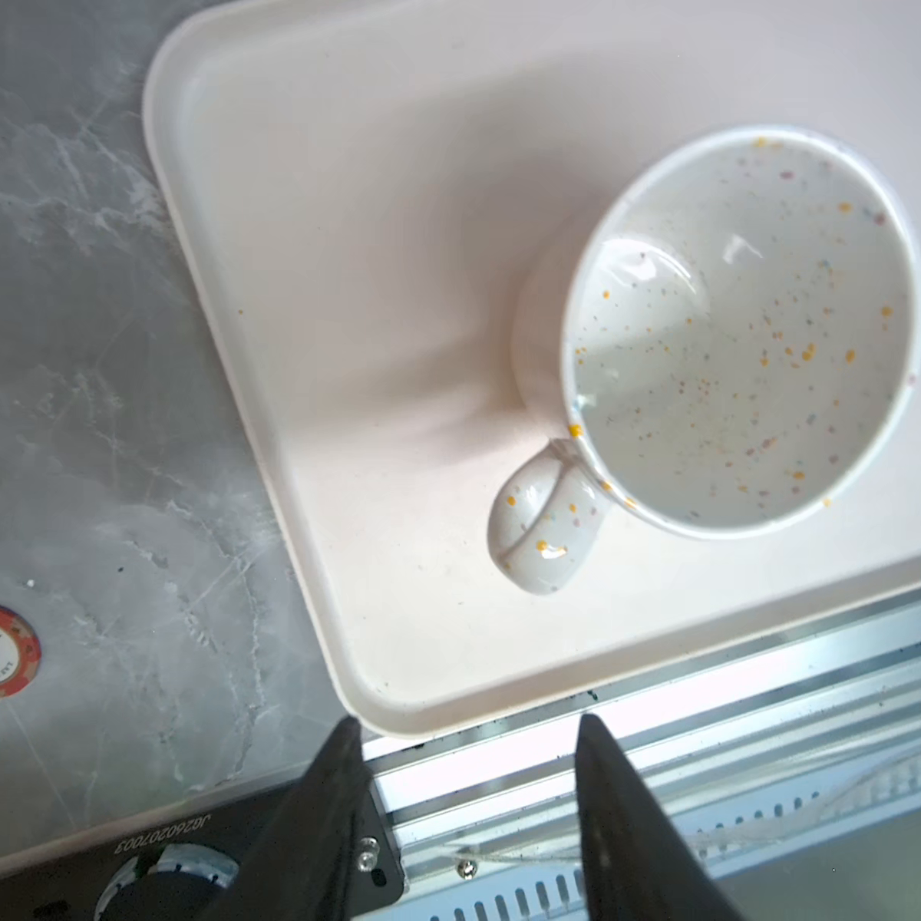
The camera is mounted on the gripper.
Give the up/down error between the gripper's forward axis and the tray at <378, 145>, measured in the wrist camera view.
A) up by 3.8 inches
B) down by 3.8 inches
Answer: A
How much further along its pointing direction must the tool tip go to reach the level of the speckled white mug at <721, 311>?
A) 5.5 inches
B) 1.7 inches
C) 9.9 inches
D) 3.0 inches
Answer: A
What is the remaining forward travel for the fingers to reach the tray at <378, 145>?
A) 6.2 inches
B) 36.3 inches
C) 20.1 inches
D) 11.2 inches
Answer: A
